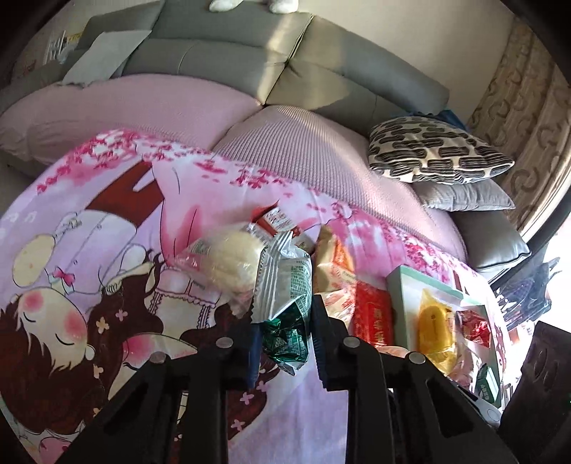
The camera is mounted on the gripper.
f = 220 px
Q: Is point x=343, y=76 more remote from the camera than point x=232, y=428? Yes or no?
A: Yes.
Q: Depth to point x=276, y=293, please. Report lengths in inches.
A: Point x=276, y=293 has a depth from the camera of 3.8 inches.
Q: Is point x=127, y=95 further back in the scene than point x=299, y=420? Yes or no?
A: Yes.
